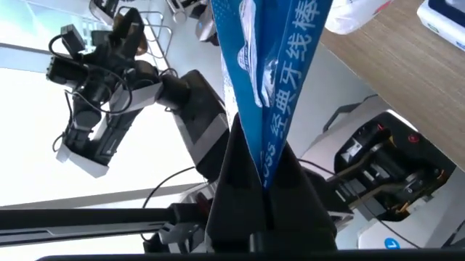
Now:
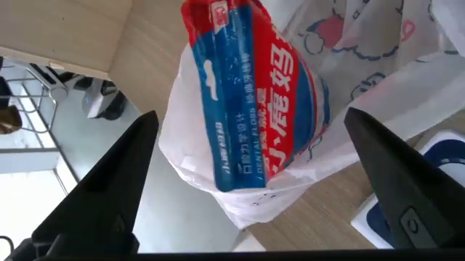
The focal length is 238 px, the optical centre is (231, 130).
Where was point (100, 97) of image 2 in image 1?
[211, 22]
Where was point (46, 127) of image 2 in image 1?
[162, 54]
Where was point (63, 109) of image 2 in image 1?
[178, 37]
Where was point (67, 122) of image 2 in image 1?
[179, 49]
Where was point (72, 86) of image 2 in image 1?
[189, 13]
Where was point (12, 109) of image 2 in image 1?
[142, 36]
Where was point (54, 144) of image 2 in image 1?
[168, 67]
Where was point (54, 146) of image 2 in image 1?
[167, 68]
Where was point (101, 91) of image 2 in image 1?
[212, 16]
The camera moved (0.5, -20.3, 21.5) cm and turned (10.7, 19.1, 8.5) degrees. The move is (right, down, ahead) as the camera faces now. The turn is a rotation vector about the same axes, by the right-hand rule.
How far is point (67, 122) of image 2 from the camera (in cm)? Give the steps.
In image 1: (179, 49)
Lens distortion: small
With the camera's turn undone = (179, 49) rotated by (-10.7, -19.1, -8.5) degrees = (80, 104)
Disparity in y = 104 - 122 = -18 px
Pixels from centre = 104 - 130 = -26 px
Depth = (focal length * move down - pixels from centre * move ahead) / disparity = (238 * (-20.3) - (-26) * 21.5) / (-18) = (-4831.4 - (-559)) / (-18) = -4272.4 / (-18) = 237.4 cm
